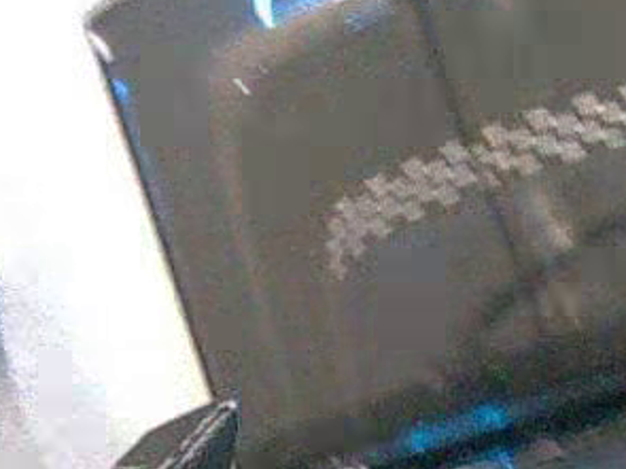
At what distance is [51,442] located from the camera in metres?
0.644

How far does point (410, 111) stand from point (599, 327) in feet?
0.515

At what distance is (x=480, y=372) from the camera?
0.463m

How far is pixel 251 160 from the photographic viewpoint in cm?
44.1

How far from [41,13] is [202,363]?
0.949 ft

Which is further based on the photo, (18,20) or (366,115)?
(18,20)

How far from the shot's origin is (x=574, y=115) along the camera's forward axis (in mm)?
434

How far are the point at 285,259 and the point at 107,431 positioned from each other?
0.276m

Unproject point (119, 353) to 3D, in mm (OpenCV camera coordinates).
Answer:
(-140, 87, 636)

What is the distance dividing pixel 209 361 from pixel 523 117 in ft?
0.675

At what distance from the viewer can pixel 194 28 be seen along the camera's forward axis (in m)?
0.436

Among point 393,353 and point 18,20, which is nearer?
point 393,353

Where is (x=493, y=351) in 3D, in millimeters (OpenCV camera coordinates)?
(98, 64, 461)

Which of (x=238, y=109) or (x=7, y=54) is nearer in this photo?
(x=238, y=109)

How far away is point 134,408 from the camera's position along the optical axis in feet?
2.107

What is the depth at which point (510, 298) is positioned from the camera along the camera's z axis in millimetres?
455

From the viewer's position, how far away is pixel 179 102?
0.439 metres

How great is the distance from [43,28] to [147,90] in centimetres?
20.8

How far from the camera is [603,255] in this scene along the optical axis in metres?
0.451

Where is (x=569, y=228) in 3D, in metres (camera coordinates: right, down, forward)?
(0.135, -0.003, 0.448)

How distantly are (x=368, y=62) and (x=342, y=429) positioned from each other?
0.194 m
